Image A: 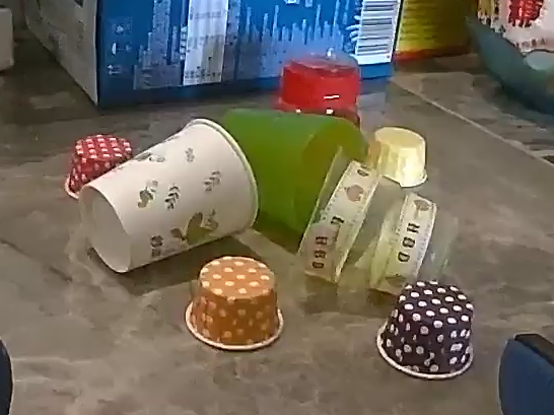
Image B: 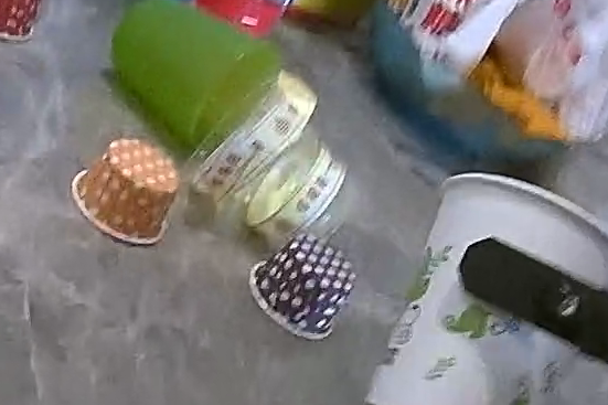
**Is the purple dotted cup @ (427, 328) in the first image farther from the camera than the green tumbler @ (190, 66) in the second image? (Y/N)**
N

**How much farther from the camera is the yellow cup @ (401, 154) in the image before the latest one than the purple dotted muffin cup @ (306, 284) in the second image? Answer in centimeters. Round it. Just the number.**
15

